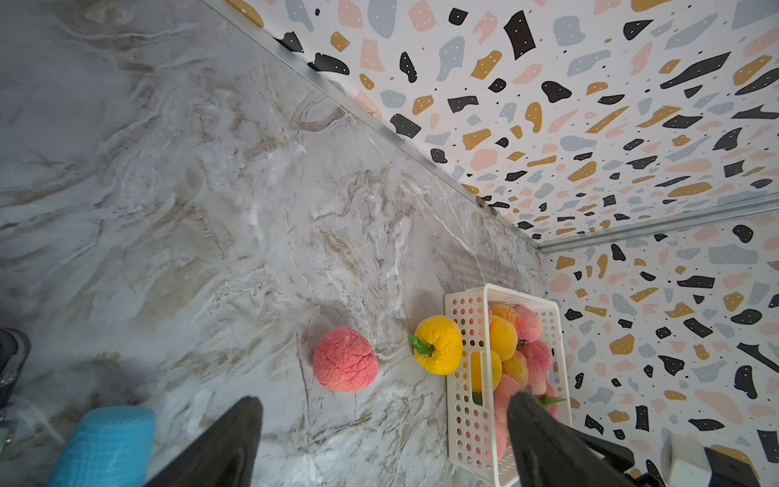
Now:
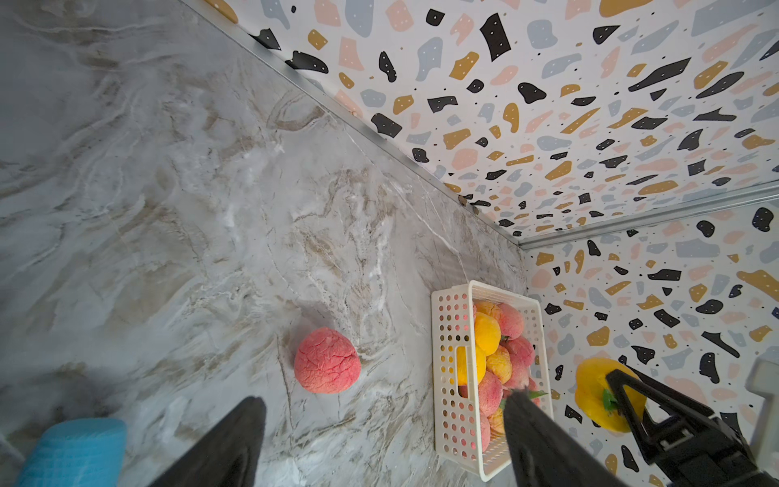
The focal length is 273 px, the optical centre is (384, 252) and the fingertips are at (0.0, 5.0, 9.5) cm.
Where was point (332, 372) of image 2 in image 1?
[351, 371]
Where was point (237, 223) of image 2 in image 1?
[260, 222]
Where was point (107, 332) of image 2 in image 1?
[139, 324]
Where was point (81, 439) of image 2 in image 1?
[115, 425]
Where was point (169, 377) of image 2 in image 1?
[195, 370]
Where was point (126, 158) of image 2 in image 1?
[159, 158]
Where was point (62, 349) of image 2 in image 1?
[98, 339]
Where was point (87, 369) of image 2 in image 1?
[121, 359]
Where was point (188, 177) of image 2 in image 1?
[215, 176]
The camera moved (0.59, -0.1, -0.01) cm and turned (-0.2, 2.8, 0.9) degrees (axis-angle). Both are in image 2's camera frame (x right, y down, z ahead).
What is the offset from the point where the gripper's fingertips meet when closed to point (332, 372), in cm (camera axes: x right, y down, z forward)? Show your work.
Match in image 1: (351, 371)
Lens distortion: small
Without the rotation = (351, 371) rotated by (0.2, -2.8, -0.9) degrees = (339, 371)
Parallax in x = 339 - 332 = 7 px, too small to triangulate
Estimated depth ≈ 25.7 cm
Right of the camera ≈ -4.9 cm
Down from the camera ≈ 10.5 cm
From the fingertips = (right, down, depth) - fingertips = (-4.9, 10.5, 25.7) - (0.0, 5.0, 9.5) = (-4.9, 5.5, 16.2) cm
Would the fingertips close on that exact spot? no
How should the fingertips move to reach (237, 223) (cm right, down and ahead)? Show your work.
Match in image 1: (260, 222)
Lens distortion: small
Without the rotation = (260, 222) rotated by (0.2, -2.8, -0.9) degrees = (243, 222)
Parallax in x = 243 - 237 = 6 px, too small to triangulate
Estimated depth ≈ 26.9 cm
Right of the camera ≈ -14.5 cm
Down from the camera ≈ -2.7 cm
From the fingertips = (right, down, depth) - fingertips = (-14.5, -2.7, 26.9) - (0.0, 5.0, 9.5) = (-14.5, -7.7, 17.4) cm
Would the fingertips close on that exact spot? no
